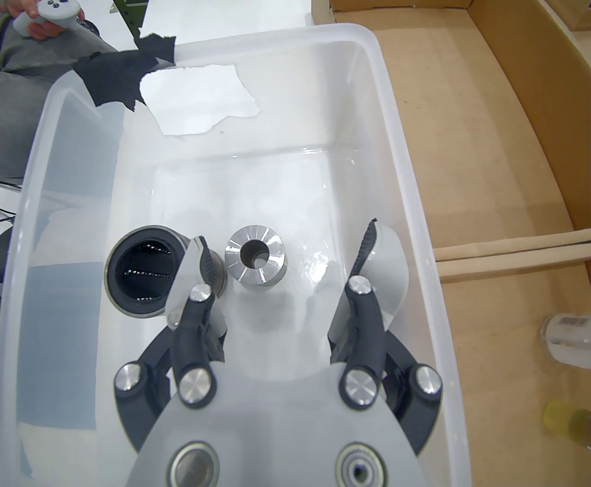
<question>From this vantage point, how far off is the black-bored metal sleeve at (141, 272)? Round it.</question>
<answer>14 cm</answer>
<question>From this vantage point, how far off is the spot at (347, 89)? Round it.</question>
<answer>14 cm</answer>
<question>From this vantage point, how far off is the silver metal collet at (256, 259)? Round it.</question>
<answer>15 cm</answer>
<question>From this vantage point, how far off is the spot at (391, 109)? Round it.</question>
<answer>10 cm</answer>
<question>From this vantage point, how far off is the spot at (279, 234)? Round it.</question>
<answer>19 cm</answer>
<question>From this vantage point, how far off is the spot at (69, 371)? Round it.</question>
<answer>13 cm</answer>
